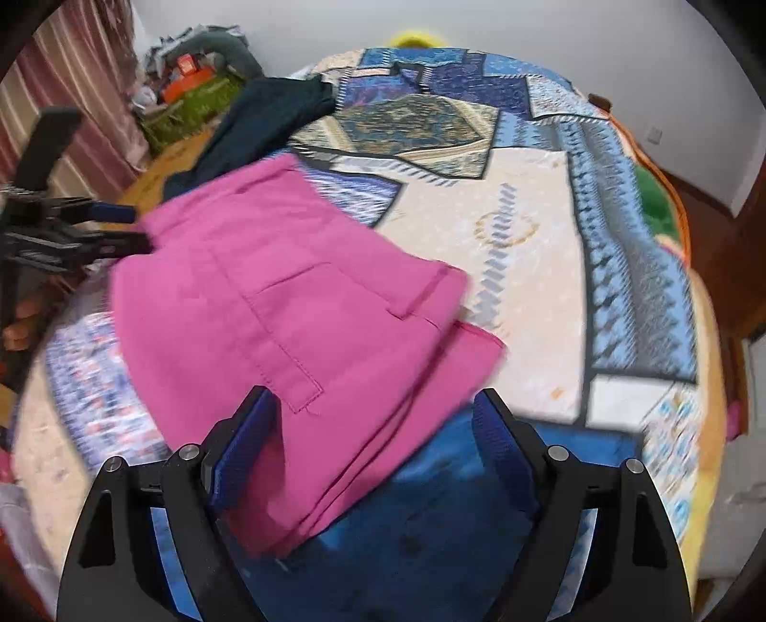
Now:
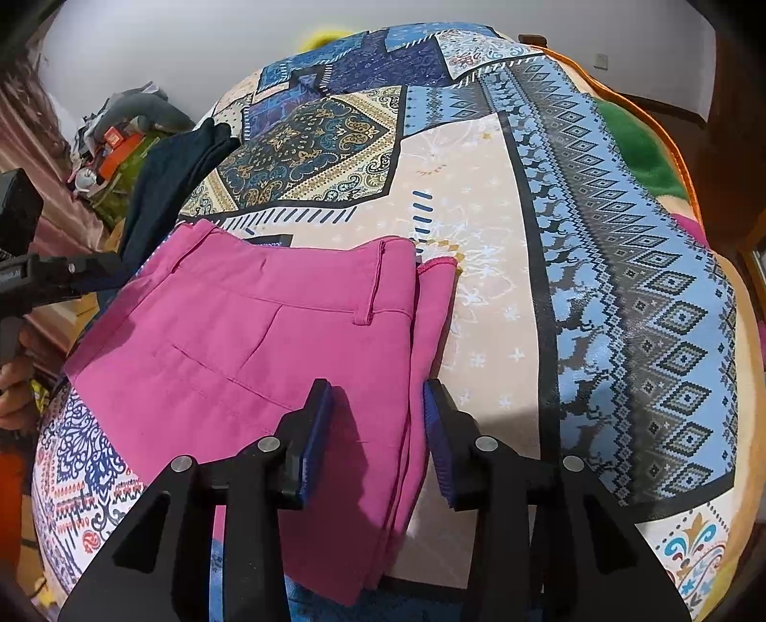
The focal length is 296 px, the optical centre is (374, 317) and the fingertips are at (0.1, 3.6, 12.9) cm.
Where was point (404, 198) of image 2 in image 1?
[495, 185]
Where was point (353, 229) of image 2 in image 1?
[456, 193]
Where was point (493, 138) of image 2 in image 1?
[560, 167]
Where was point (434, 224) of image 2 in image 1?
[516, 206]
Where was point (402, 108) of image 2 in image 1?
[497, 126]
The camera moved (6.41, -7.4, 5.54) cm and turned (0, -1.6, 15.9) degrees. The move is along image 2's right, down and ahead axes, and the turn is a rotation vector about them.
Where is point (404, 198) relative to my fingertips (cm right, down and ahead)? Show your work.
In image 1: (495, 185)
Lens distortion: too large to triangulate
Depth by eye ≈ 19.3 cm
Right of the camera ≈ 2.1 cm
Down from the camera ≈ -8.3 cm
From the fingertips = (right, down, depth) - fingertips = (2.1, -8.3, 19.3) - (0.1, 3.6, 12.9) = (2.0, -11.9, 6.4) cm
Between the fingers? no
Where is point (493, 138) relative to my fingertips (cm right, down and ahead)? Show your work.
In image 1: (560, 167)
Lens distortion: too large to triangulate
Depth by eye ≈ 18.1 cm
Right of the camera ≈ 9.1 cm
Down from the camera ≈ -13.7 cm
From the fingertips = (right, down, depth) - fingertips = (9.1, -13.7, 18.1) - (0.1, 3.6, 12.9) = (9.0, -17.3, 5.2) cm
Between the fingers? no
